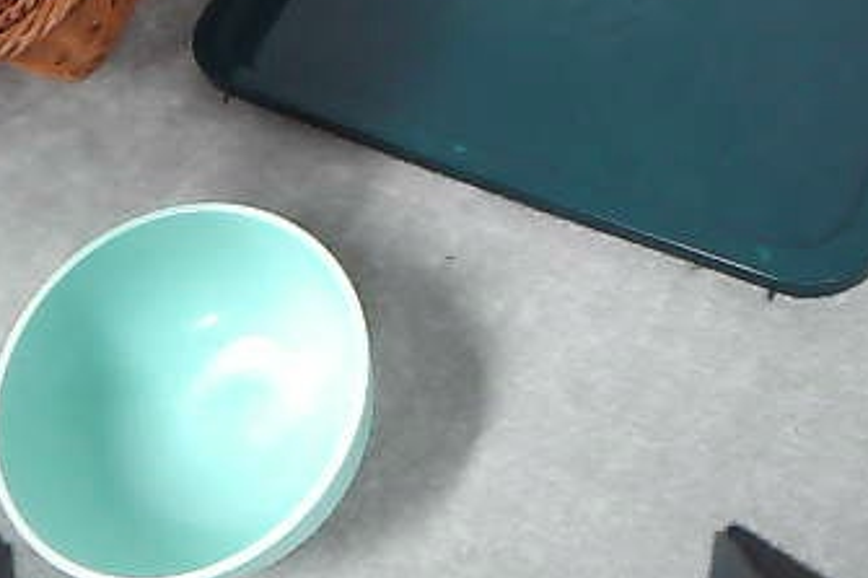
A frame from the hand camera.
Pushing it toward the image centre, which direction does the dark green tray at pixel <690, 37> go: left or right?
left
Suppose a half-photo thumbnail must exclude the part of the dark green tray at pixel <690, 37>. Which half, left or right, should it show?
left
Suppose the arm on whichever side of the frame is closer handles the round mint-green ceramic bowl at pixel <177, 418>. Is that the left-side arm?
yes
